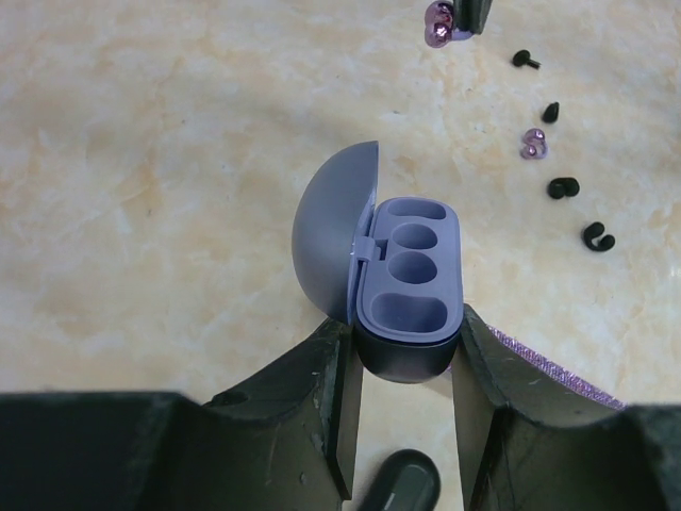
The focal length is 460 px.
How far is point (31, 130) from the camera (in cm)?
34.5
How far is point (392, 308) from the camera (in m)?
0.122
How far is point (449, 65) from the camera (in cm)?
46.1
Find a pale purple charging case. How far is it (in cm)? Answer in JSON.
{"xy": [374, 254], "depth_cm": 13.0}
